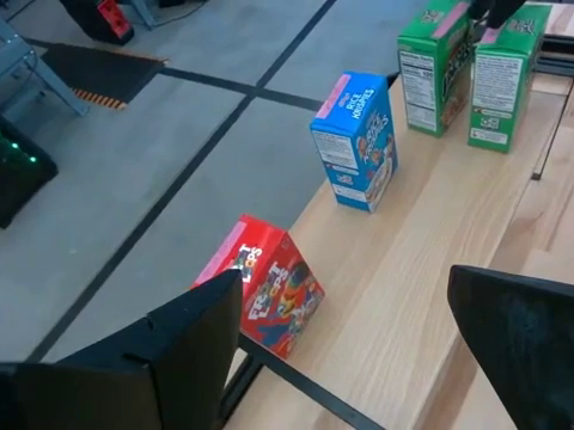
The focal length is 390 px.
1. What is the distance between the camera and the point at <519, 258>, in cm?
The camera is 47.6 centimeters from the point at <519, 258>.
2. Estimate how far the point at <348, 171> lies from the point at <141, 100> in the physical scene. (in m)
Roughly 2.536 meters.
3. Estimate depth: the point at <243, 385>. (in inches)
Around 19.2 inches.
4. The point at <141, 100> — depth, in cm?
Its depth is about 258.1 centimeters.
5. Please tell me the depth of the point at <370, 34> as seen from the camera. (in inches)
Roughly 88.3 inches from the viewpoint.
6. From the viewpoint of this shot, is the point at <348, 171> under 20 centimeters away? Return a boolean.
False
